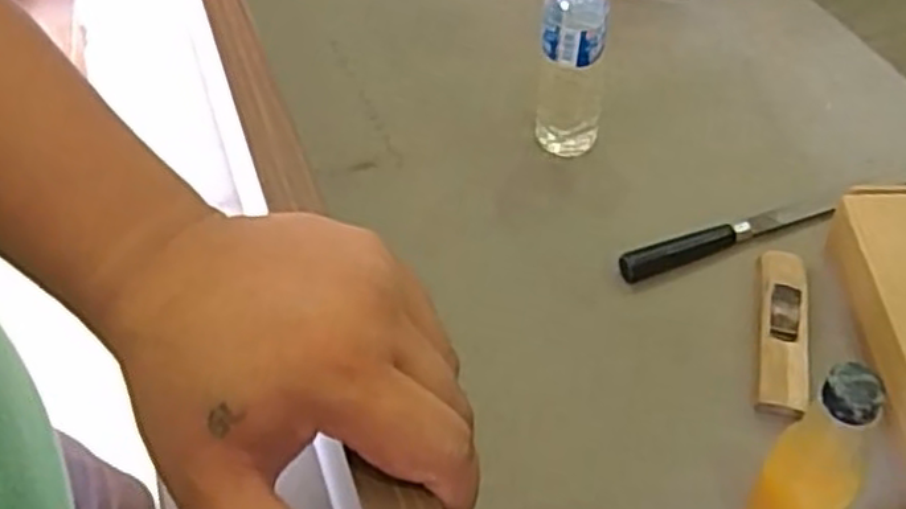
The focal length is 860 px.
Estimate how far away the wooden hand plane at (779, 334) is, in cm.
69.4
